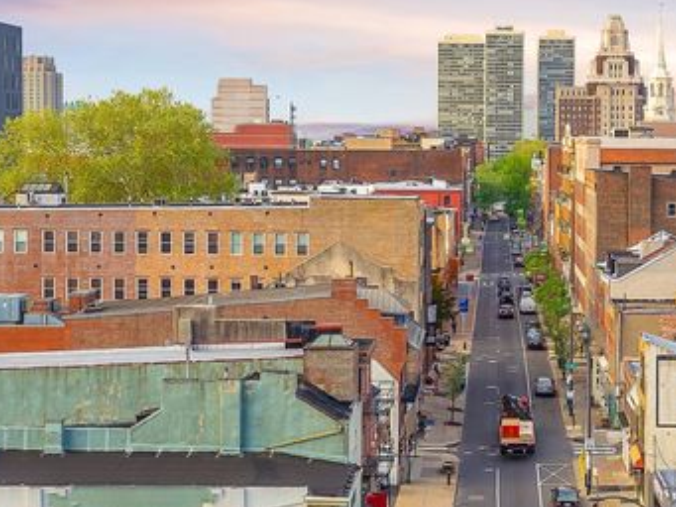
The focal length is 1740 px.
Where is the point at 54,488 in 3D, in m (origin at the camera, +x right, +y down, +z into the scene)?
(-8.44, 7.04, 52.76)

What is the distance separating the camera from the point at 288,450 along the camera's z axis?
56437 millimetres

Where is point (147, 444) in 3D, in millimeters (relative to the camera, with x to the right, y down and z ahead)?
(-6103, 6180, 56615)

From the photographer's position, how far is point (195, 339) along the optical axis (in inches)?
2881

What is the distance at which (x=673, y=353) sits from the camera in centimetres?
7603

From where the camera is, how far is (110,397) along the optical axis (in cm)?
5813

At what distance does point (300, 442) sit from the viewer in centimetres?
5632

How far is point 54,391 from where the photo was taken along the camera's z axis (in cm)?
5826

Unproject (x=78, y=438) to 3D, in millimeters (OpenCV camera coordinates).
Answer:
(-8338, 6000, 56909)

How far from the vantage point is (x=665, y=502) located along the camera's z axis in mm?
67015

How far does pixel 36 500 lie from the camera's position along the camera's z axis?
173 feet

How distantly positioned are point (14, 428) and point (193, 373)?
590 centimetres

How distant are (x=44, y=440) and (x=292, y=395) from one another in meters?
8.05

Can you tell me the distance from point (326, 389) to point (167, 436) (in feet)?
24.1

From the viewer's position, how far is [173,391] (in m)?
56.8
